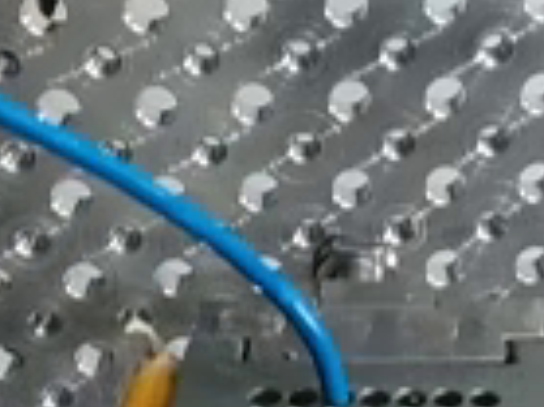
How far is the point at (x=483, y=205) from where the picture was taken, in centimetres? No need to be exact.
Depth: 25 cm.

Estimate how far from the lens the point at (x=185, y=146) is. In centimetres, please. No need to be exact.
25 cm.

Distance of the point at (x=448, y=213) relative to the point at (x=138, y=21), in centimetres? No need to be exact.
Roughly 8 cm in a straight line.

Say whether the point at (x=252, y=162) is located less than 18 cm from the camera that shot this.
no

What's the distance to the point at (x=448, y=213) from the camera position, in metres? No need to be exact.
Around 0.25 m.

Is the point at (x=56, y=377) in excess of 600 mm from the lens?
no

